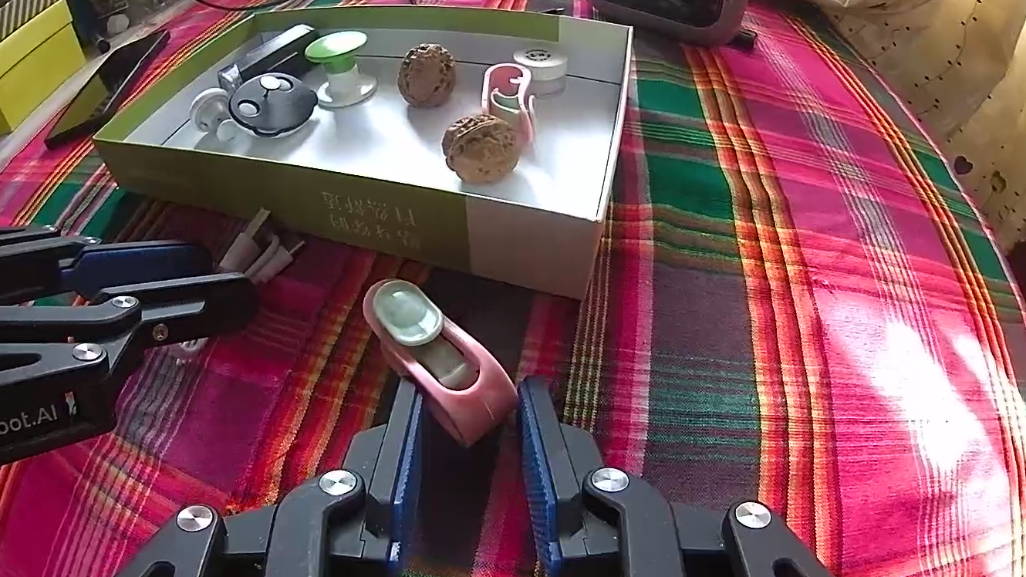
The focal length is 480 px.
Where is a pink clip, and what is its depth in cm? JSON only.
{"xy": [477, 406], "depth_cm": 11.2}
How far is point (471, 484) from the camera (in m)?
0.12
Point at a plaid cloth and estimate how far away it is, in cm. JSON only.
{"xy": [802, 326], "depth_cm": 13.5}
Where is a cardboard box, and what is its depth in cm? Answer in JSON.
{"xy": [507, 222], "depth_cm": 13.0}
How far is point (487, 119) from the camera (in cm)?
17.2
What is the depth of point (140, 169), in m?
0.18
